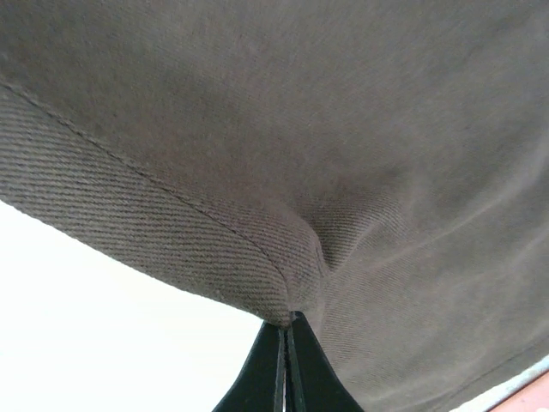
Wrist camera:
<question>how far is it the surface at x=208, y=339 to the surface at x=479, y=113
Tell me briefly.</question>
<answer>About 164mm apart.</answer>
<question>how far is it the surface at x=160, y=184 to the surface at x=270, y=63
Tell me briefly.</question>
<answer>About 63mm apart.</answer>
<question>how far is it the surface at x=39, y=223 to the surface at x=54, y=389
Tell me briefly.</question>
<answer>About 86mm apart.</answer>
<question>Which is further into the scene, the surface at x=208, y=339 or the surface at x=160, y=184? Answer in a sentence.</question>
<answer>The surface at x=208, y=339 is further.</answer>
<question>I need to know if the surface at x=301, y=59 is closer than 300mm to the camera.</question>
<answer>Yes</answer>
<question>What's the z-distance of the surface at x=54, y=389 from the camera? Tell me briefly.</question>
<answer>Estimated at 153mm.</answer>
<question>Tell me how far into the scene the surface at x=39, y=223 sits, measured from the camera. Tell me briefly.</question>
<answer>Somewhere near 119mm.</answer>
<question>which is deeper the surface at x=479, y=113 or the surface at x=270, y=63
Tell me briefly.</question>
<answer>Looks like the surface at x=479, y=113.</answer>
